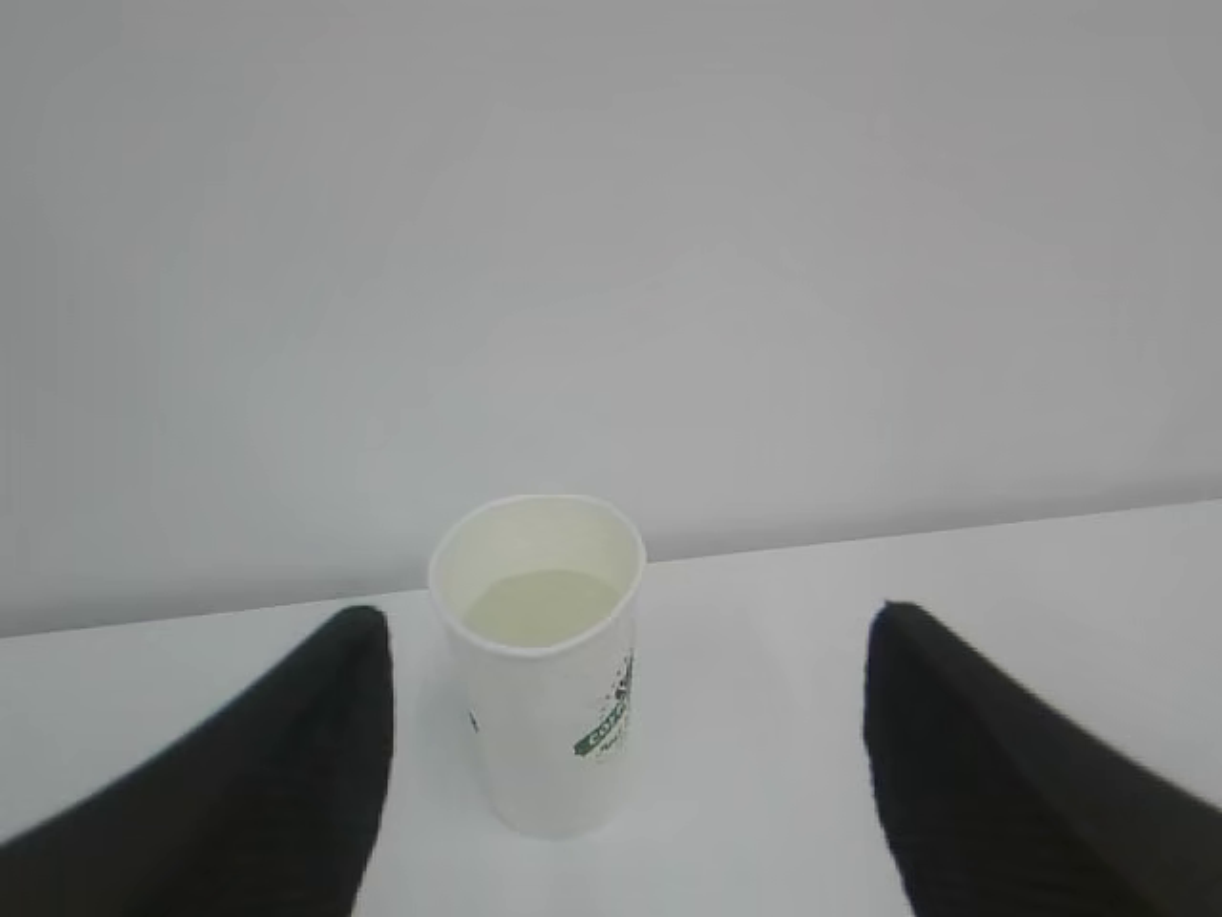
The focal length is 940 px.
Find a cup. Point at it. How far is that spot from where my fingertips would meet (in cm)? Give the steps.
Where the fingertips would meet: at (628, 674), depth ≈ 12.0 cm
Cup: at (537, 658), depth ≈ 30.5 cm
Forward = object depth - fingertip depth = 30.5 - 12.0 = 18.5 cm
Right of the fingertips ≈ -2.6 cm
Down from the fingertips ≈ 4.3 cm
Straight-line distance = sqrt(forward^2 + right^2 + down^2) = sqrt(18.5^2 + (-2.6)^2 + 4.3^2) = 19.2 cm
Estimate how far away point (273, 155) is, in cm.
39.4
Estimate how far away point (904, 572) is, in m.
0.511
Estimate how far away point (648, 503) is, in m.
0.529
